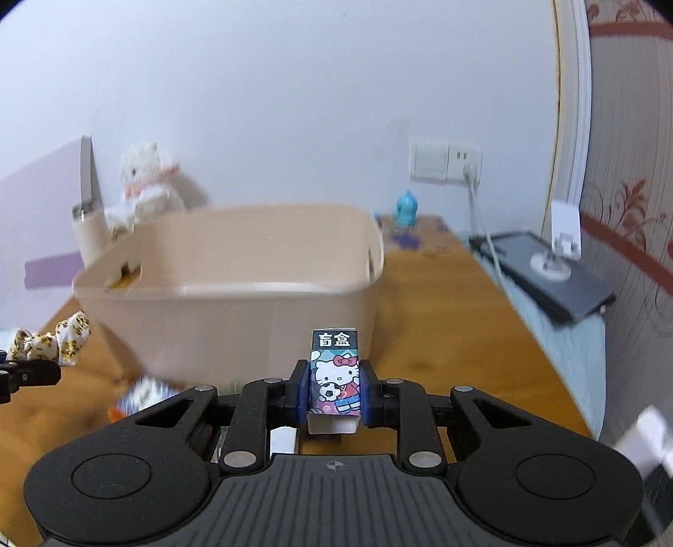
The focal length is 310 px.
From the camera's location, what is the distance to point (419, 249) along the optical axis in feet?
1.787

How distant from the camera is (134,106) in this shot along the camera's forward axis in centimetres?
53.3

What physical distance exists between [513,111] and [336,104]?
42.2 cm

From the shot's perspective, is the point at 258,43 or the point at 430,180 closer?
the point at 258,43

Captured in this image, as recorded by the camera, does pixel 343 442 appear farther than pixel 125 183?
No

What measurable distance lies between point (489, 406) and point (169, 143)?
2.543ft

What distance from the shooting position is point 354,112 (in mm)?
585

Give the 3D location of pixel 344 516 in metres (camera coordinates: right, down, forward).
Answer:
(0.002, 0.037, 0.043)

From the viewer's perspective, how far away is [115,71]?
0.471 m

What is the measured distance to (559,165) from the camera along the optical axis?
61.0cm

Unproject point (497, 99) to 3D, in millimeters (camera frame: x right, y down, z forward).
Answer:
(379, -454, 548)

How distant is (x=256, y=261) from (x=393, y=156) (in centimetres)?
41.6

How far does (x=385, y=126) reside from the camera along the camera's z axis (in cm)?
60.0

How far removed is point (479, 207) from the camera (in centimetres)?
69.8

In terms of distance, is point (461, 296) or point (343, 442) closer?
point (343, 442)

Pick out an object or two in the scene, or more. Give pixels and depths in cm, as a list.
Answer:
- wall socket [446,162]: 63.7 cm
- small Hello Kitty box [335,370]: 12.9 cm
- tablet [551,269]: 54.1 cm
- blue patterned packet [145,391]: 24.7 cm

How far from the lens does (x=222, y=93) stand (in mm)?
546

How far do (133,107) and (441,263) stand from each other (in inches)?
30.03
